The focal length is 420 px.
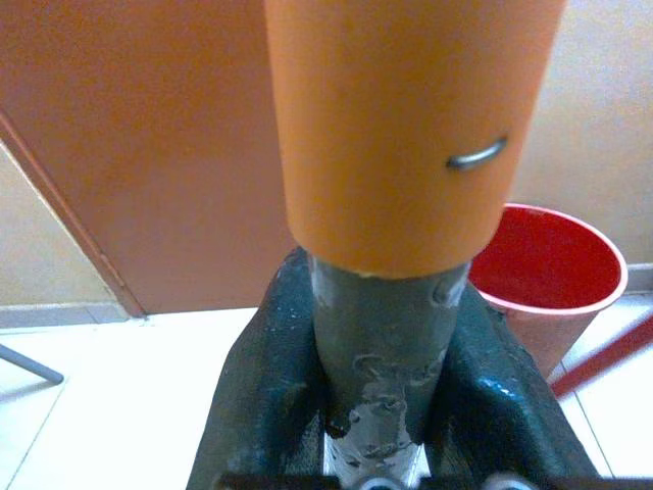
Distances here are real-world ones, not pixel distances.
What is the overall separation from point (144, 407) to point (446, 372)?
952mm

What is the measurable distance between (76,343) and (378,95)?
1.165 metres

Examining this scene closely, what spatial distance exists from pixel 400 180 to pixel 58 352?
1.169m

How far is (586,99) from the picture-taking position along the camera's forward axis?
677mm

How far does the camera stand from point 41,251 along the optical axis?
0.874m

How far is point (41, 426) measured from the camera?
0.841 m

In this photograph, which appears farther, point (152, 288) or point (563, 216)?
point (152, 288)

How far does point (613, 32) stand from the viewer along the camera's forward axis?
0.606 metres

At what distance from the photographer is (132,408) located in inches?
33.78

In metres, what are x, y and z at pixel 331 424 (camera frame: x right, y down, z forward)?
(0.000, 0.031, 0.071)

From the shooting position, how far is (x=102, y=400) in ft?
2.875

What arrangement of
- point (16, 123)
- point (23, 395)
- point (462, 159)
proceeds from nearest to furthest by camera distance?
1. point (462, 159)
2. point (16, 123)
3. point (23, 395)

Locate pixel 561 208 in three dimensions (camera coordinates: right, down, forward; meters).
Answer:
(0.462, -0.071, 0.836)

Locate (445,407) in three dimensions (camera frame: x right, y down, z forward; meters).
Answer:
(0.017, 0.026, 0.064)

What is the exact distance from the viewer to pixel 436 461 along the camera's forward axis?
0.226 feet

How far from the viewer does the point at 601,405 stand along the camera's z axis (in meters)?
0.774

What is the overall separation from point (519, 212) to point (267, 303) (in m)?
0.841

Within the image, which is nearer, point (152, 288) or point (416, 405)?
point (416, 405)

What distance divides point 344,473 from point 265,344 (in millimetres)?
34

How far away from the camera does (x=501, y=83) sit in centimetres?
4.4

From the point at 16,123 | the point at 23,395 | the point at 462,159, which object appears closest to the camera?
the point at 462,159

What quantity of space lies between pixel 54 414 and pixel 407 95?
1076mm

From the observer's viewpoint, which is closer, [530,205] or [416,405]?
[416,405]
